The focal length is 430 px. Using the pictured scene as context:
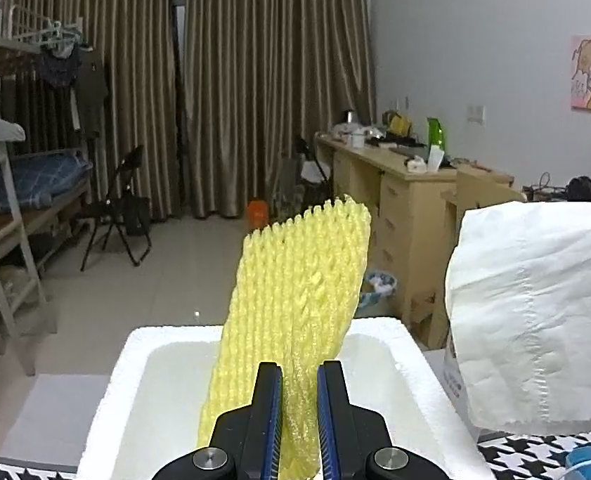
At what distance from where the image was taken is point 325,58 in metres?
3.40

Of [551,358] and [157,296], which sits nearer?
[551,358]

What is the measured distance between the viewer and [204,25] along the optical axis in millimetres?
3145

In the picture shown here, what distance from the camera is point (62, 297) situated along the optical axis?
217.0 cm

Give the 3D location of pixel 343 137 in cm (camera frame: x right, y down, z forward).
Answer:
(31.5, -68.0, 280.5)

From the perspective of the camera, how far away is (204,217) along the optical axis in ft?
11.93

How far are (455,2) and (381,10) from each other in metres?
1.21

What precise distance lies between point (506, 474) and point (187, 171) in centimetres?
353.1

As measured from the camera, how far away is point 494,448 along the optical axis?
33.2cm

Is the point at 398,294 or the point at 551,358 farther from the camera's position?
the point at 398,294

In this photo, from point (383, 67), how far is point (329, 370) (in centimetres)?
350.3

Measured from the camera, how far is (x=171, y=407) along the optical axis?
213 mm

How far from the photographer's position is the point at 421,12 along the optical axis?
97.83 inches

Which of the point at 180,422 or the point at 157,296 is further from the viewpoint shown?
the point at 157,296

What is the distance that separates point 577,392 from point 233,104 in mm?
3503

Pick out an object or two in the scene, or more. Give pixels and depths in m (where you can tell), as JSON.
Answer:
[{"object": "yellow foam net sleeve", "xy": [295, 294]}, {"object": "open white foam box", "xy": [126, 392], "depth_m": 0.190}]

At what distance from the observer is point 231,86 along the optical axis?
3.33 meters

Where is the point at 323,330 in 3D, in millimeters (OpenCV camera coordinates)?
(9, 29, 139)
